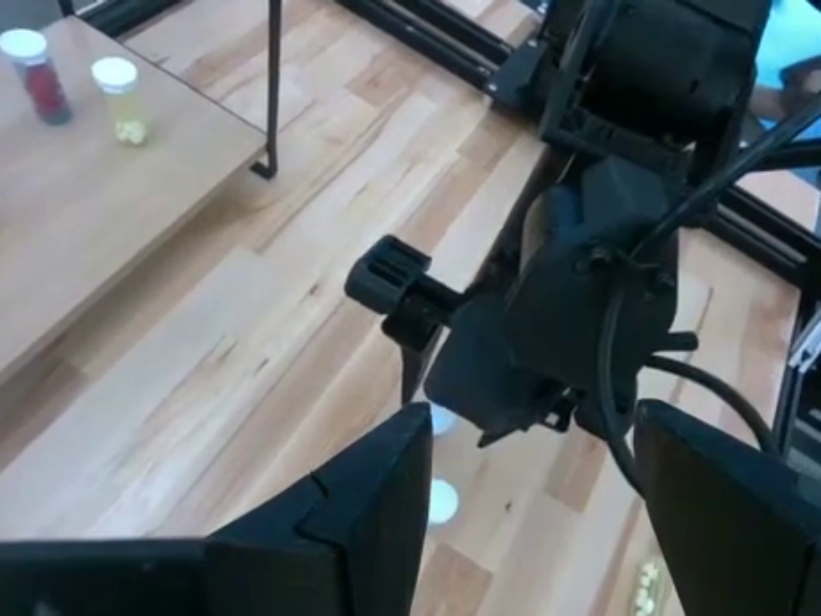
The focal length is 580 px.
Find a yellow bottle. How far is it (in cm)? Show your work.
Pixel: (115, 72)
Endpoints: (109, 57), (141, 143)
Size in the image = √((141 - 109)² + (143 - 57)²) = 92 px
True size ≈ 6.3 cm
Depth = focal length · true size / size in the image = 580 · 6.3 / 92 = 39.7 cm
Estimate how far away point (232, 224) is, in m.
0.483
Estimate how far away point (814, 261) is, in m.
0.631
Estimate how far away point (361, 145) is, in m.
0.563
